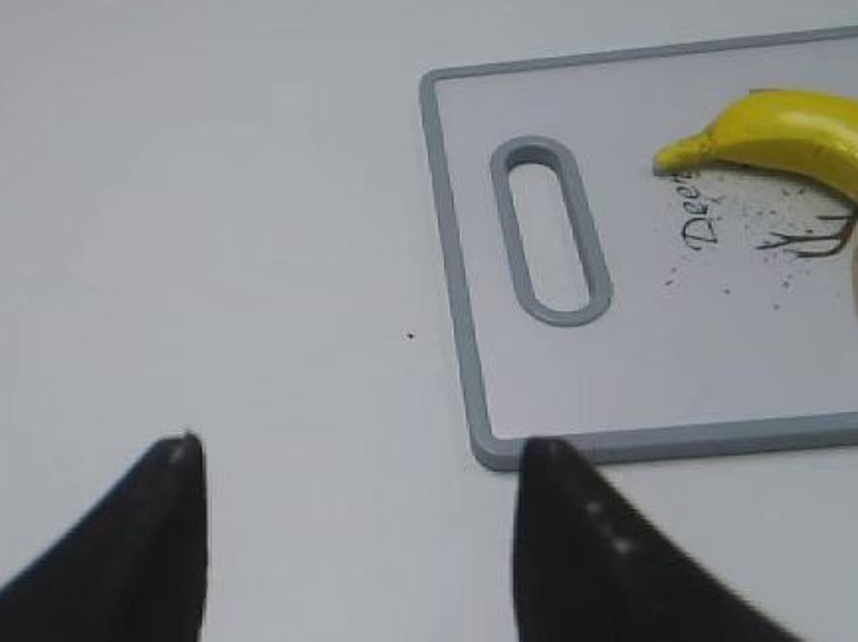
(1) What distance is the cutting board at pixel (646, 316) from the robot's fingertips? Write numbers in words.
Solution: Twelve inches
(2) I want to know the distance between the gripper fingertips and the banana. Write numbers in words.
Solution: Fourteen inches
